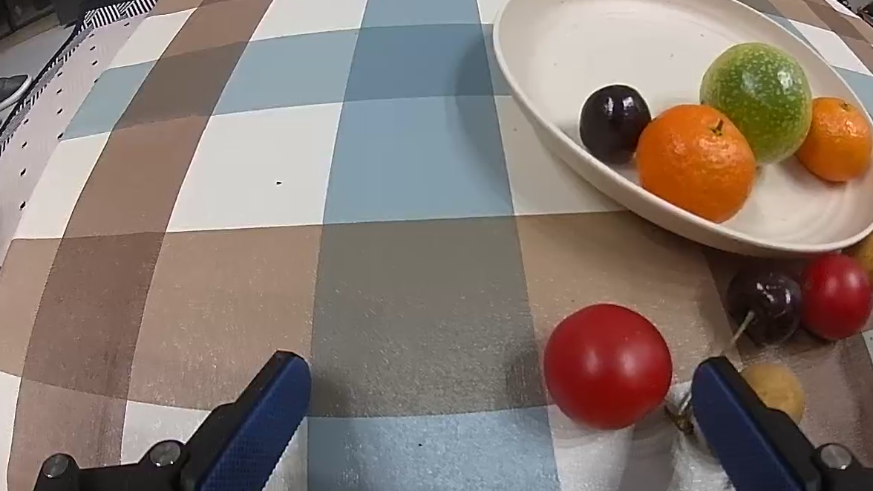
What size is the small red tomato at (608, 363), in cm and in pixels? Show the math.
Real size ≈ 3.0 cm
Opposite edges: (556, 403), (656, 328)
Size in the image = √((656 − 556)² + (403 − 328)²) = 125 px
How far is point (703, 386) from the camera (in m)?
0.102
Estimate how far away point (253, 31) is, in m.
0.225
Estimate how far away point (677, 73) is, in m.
0.215
